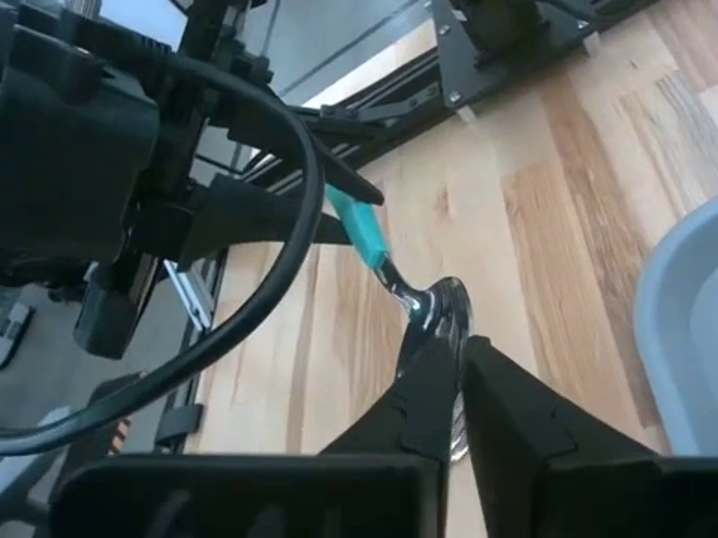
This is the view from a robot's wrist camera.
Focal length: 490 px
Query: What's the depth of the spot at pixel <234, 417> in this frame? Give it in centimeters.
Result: It's roughly 40.9 cm from the lens.
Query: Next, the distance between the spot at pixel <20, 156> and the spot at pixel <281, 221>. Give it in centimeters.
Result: Around 9.5 cm, point to point.
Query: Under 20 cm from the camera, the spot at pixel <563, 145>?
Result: nope
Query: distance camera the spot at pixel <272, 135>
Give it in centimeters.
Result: Approximately 19.4 cm.
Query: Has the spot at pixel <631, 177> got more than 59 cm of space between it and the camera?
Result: nope
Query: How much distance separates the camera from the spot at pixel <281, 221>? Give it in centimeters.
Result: It's about 21.3 cm away.
